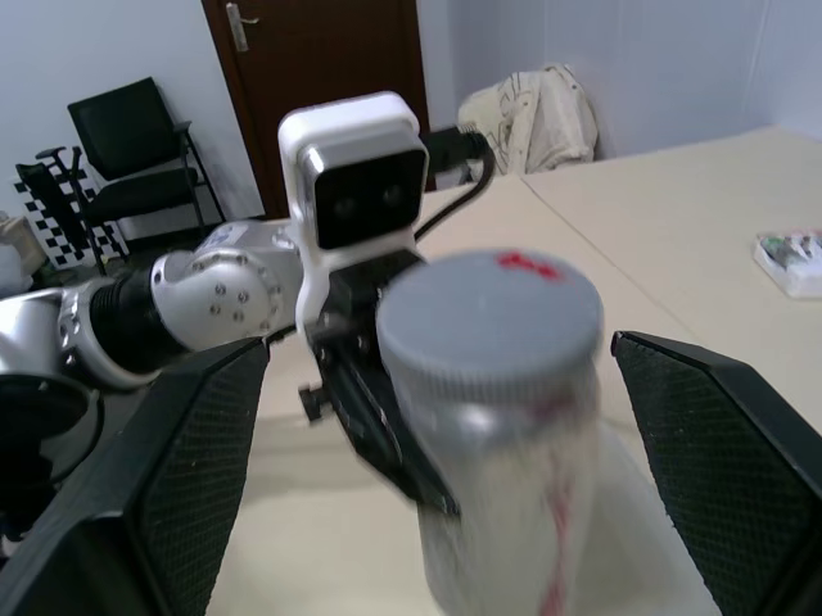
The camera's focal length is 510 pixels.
Query: I'm about to grab the grey lid. How wide is it in cm?
Result: Looks like 5.0 cm.
